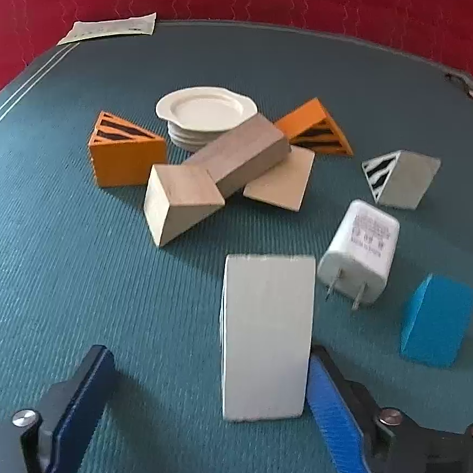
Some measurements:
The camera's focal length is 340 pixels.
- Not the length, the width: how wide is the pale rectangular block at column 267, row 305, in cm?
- About 3.0 centimeters.
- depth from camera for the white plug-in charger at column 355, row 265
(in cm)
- About 13.2 centimeters.
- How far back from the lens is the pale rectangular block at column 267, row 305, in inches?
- About 4.2 inches.
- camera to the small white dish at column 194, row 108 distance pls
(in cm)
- About 21.0 centimeters.
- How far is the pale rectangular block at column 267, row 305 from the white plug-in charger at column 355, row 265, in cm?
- About 5.1 centimeters.
